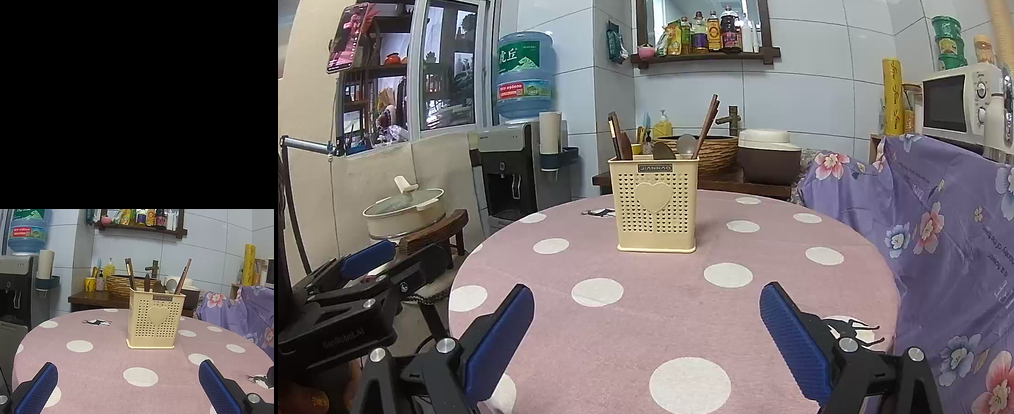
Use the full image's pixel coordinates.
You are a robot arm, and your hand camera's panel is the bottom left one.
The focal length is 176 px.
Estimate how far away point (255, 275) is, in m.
1.13
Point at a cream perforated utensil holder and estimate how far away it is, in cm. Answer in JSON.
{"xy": [155, 317], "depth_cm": 44.5}
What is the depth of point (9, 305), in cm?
91.0
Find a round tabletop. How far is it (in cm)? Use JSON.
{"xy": [99, 411], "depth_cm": 23.3}
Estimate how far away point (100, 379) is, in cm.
31.8
